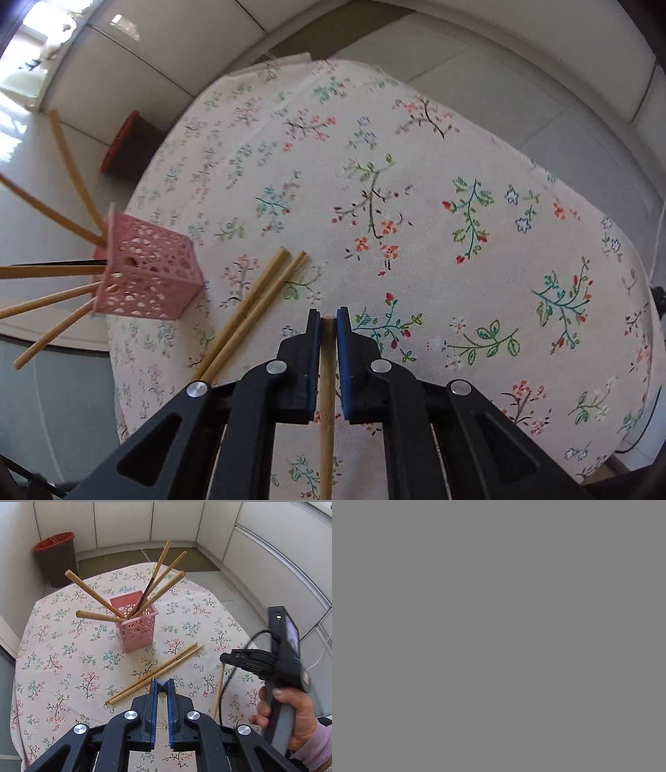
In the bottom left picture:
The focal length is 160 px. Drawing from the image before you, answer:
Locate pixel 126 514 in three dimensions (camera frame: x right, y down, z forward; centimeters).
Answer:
(-26.1, -83.0, 84.7)

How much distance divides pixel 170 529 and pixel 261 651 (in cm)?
122.5

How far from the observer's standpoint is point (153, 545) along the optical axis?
3.792 ft

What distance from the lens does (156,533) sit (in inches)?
41.78

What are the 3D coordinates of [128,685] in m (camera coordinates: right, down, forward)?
(-0.073, 0.094, 0.301)

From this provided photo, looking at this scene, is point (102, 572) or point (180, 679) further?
point (102, 572)

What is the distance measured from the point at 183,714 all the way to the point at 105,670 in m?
0.27

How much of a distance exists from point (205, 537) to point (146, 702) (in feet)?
4.38

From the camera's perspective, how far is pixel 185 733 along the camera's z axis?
0.210 ft

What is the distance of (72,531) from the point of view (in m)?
0.78

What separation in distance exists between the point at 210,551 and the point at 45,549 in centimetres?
111.3

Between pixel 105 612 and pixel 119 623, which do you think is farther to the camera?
pixel 105 612

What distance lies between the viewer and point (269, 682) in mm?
176

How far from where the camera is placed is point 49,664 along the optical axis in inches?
11.78

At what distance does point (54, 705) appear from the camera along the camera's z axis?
25.1 centimetres

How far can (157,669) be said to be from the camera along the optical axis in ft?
1.06

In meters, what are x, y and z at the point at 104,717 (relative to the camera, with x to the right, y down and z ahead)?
(-0.114, 0.147, 0.257)

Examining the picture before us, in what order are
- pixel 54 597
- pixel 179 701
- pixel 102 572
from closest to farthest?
pixel 179 701 < pixel 54 597 < pixel 102 572

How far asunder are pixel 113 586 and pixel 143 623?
237 mm

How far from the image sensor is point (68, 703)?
0.26 m

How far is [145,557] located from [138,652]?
970mm

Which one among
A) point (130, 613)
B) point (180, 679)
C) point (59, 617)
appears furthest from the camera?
point (59, 617)

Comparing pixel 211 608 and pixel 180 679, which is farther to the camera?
pixel 211 608
